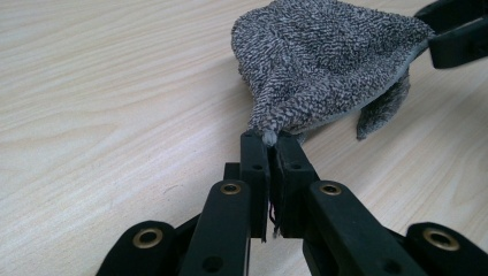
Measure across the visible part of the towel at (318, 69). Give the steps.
Physical size: about 11.0 cm
Endpoints: (242, 75), (410, 62)
Apparent size = sqrt((410 - 242)^2 + (75 - 62)^2) = 169 px
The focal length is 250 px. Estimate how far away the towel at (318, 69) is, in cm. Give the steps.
Distance = focal length * physical size / apparent size = 250 * 11.0 / 169 = 16.3 cm
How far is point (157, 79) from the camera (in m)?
0.196
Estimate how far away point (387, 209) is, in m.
0.162
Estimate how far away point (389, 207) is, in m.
0.164
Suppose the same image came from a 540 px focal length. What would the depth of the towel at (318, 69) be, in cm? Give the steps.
Distance = focal length * physical size / apparent size = 540 * 11.0 / 169 = 35.1 cm
